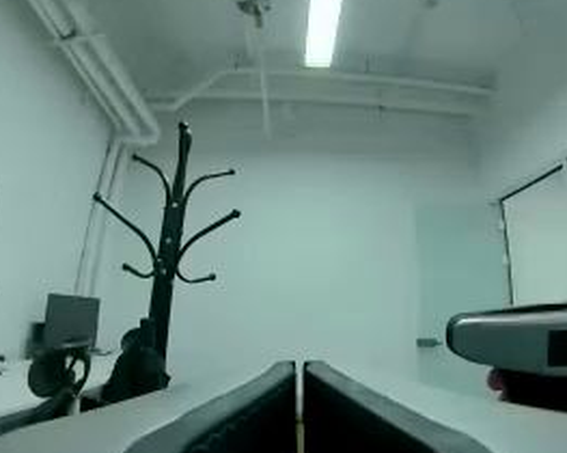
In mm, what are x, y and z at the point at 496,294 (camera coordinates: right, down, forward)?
(2108, 701, 2852)

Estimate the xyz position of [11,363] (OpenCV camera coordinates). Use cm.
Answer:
(-175.2, 90.4, 169.6)

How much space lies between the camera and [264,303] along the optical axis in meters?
2.888

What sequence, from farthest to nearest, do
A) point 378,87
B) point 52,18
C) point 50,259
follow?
point 378,87 > point 50,259 > point 52,18

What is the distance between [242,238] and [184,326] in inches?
37.85

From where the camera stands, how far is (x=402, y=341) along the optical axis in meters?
2.838

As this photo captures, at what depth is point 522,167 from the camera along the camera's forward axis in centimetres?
257.0

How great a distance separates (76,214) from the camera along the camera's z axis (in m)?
2.543

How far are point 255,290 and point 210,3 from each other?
8.305 ft

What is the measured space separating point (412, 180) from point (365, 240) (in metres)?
0.845

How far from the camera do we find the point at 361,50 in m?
2.853

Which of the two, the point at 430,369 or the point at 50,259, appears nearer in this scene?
the point at 50,259

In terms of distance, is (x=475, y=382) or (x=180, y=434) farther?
(x=475, y=382)

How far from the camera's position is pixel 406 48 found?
9.021 ft

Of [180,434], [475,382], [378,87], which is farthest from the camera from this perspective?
[378,87]

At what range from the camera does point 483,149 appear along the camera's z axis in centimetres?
315.1

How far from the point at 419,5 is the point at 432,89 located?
112.8 centimetres

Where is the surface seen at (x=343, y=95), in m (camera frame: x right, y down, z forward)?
(0.631, -1.374, 3.222)

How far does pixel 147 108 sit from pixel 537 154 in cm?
349.8

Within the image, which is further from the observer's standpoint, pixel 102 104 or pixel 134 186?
pixel 134 186

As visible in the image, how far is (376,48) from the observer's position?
2.808 m

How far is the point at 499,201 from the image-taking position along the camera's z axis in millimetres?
2992

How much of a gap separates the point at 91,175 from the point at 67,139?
0.485m
